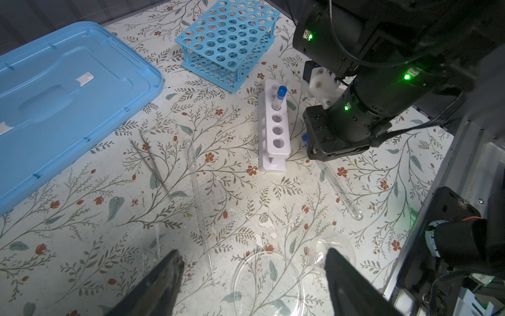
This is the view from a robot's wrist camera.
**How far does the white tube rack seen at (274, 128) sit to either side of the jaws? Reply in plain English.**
1.5 inches right, roughly.

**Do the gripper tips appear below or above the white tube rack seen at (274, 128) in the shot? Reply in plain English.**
The gripper tips appear below the white tube rack seen at (274, 128) in the shot.

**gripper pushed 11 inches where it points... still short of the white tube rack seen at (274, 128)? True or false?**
False.

